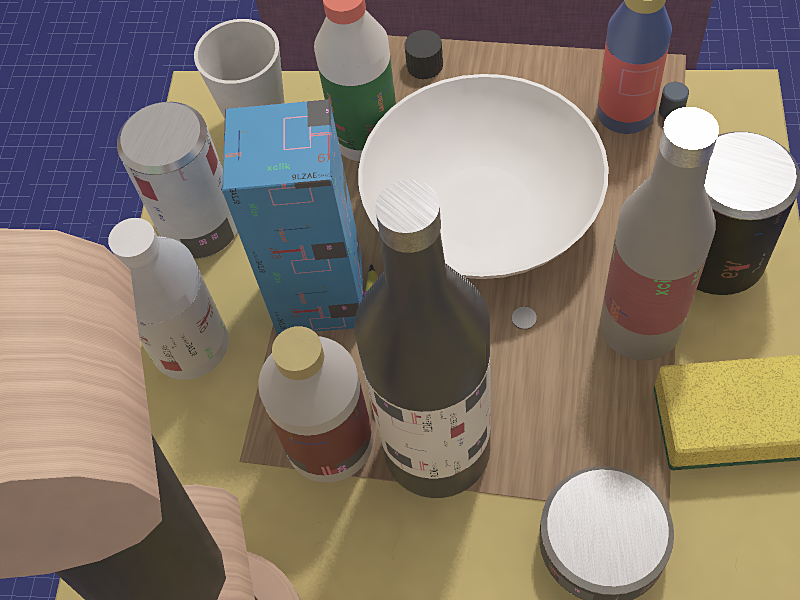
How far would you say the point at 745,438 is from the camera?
27.48 inches

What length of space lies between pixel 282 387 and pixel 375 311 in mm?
116

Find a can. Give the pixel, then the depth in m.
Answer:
(605, 534), 0.674 m

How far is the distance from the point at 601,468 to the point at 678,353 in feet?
0.415

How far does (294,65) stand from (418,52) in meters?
0.527

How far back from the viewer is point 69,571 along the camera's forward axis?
1.394 ft

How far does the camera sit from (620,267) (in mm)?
689

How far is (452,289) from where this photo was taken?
54.6cm

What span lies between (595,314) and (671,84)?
0.701 ft

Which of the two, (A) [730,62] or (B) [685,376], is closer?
(B) [685,376]

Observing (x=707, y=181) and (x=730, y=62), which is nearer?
(x=707, y=181)

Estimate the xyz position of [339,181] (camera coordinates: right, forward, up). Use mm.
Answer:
(-40, 689, 78)

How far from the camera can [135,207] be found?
1810 mm

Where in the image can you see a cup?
[240, 60]

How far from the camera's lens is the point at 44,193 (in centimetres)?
184.0

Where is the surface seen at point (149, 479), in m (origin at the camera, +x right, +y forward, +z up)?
(-0.081, 0.342, -0.058)

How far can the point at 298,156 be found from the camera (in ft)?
2.124

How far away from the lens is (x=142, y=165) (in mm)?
742

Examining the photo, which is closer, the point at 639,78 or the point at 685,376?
the point at 685,376
